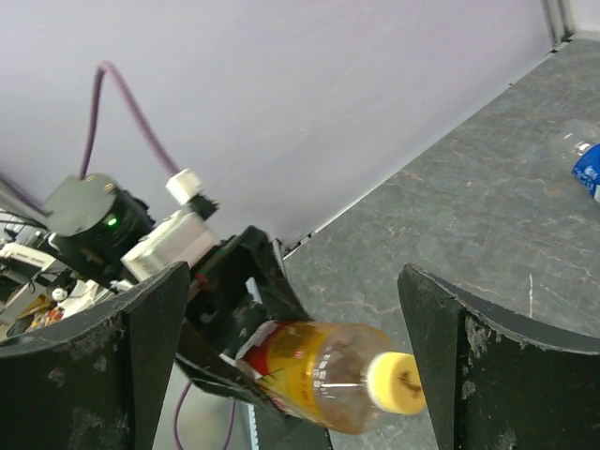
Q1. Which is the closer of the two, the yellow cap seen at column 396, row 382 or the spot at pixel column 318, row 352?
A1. The yellow cap seen at column 396, row 382.

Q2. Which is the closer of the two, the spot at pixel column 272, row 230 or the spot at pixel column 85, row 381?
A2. The spot at pixel column 85, row 381.

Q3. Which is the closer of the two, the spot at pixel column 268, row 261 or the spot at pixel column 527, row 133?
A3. The spot at pixel column 268, row 261.

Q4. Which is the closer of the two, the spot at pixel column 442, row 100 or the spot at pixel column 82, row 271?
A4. The spot at pixel column 82, row 271.

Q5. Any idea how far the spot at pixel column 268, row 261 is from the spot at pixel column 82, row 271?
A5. ~145 millimetres.

